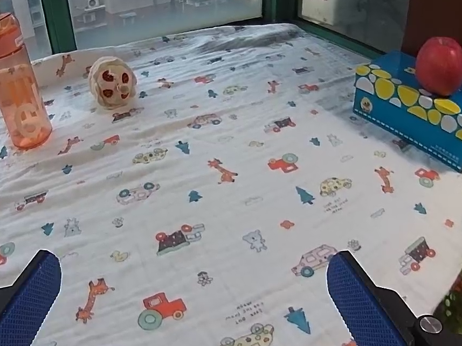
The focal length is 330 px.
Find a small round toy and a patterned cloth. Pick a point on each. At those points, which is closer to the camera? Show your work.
Small round toy: pixel (114, 82), depth: about 52.9 cm
Patterned cloth: pixel (192, 190), depth: about 40.1 cm
Comparison: 40.1 < 52.9
Closer: patterned cloth
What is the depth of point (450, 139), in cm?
36.8
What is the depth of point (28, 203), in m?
0.395
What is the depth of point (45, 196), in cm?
39.9
